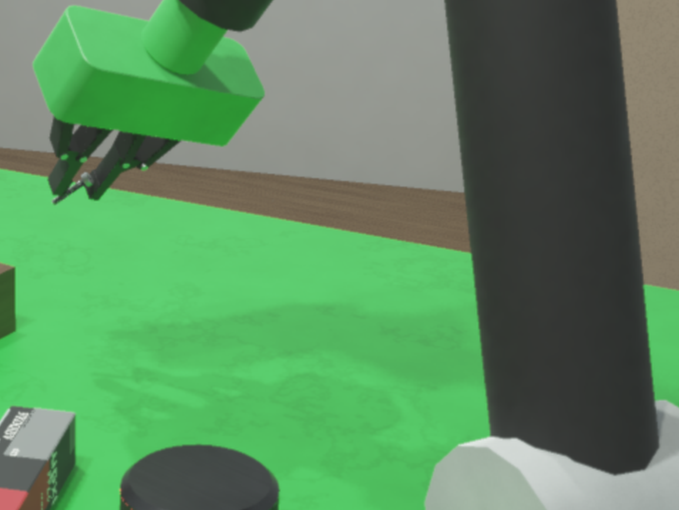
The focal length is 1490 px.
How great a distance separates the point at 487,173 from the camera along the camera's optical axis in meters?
0.573

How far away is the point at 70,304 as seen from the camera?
1.141m

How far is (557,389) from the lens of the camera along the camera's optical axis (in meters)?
0.570

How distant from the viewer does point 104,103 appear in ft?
2.953

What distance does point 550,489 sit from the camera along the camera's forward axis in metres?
0.557

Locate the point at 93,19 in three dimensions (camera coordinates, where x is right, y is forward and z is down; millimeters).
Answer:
(-151, 904, -145)

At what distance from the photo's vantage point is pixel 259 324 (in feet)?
3.706

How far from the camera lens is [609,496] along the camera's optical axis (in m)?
0.565

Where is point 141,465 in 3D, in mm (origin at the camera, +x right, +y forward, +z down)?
(-92, 691, 98)

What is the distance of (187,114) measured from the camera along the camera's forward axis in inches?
36.99

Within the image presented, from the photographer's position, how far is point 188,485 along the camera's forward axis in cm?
67.7
